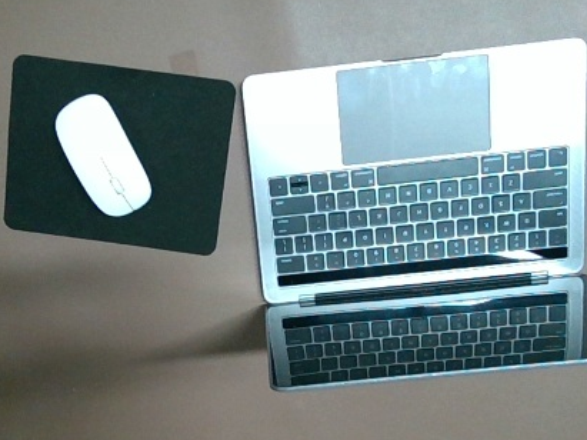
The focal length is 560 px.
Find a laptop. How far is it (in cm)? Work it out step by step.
Position in the image: (417, 183)
Edge pixels: (255, 229), (584, 197)
Span in the image = √((584 - 255)² + (229 - 197)²) = 331 px
Real span ≈ 30.2 cm
Distance = focal length · real span / span in the image = 560 · 30.2 / 331 = 51.1 cm
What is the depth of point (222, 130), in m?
0.509
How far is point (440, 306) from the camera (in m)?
0.467
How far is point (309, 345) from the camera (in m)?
0.408
